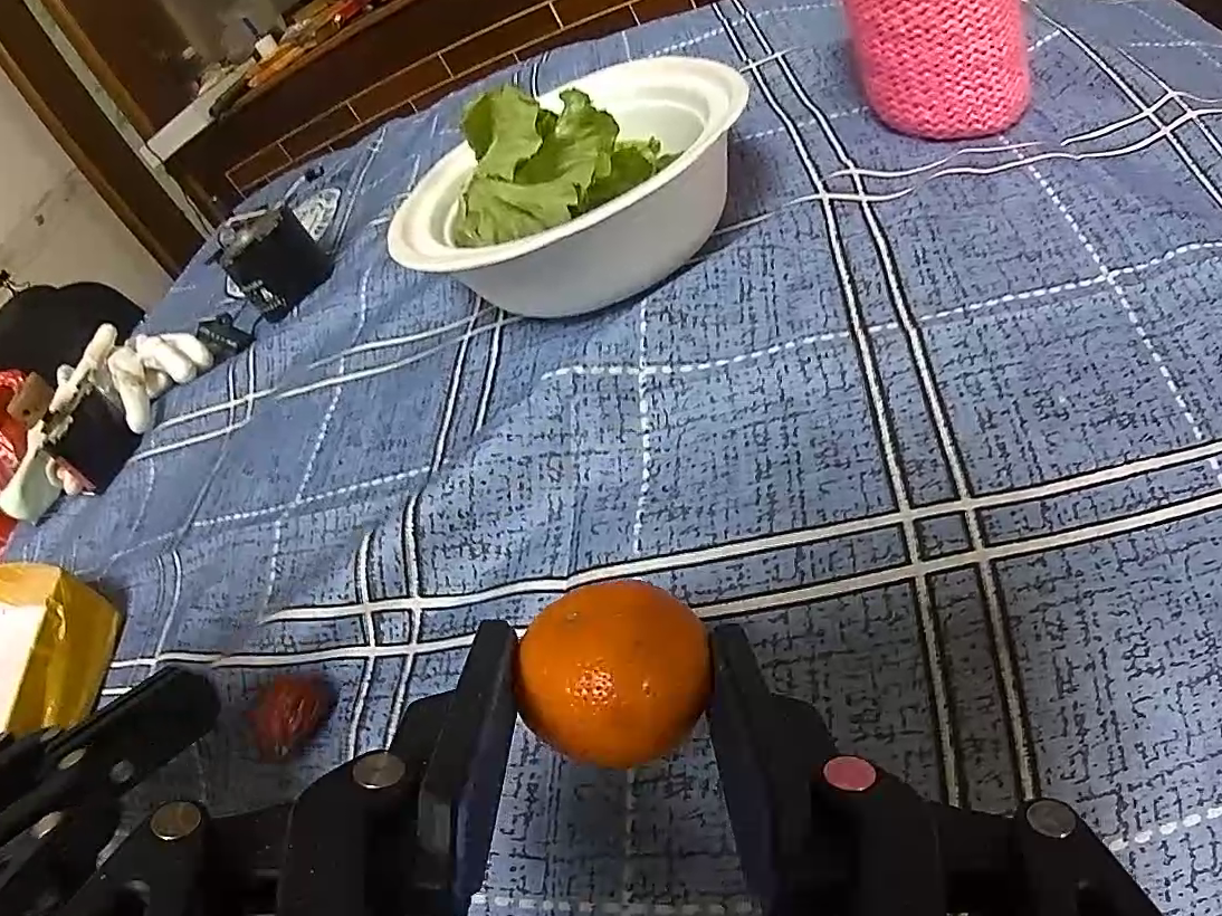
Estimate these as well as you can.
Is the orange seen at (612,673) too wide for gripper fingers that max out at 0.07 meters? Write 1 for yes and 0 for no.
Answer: 0
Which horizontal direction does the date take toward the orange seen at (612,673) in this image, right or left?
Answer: right
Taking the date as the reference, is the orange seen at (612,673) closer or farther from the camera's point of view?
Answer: closer
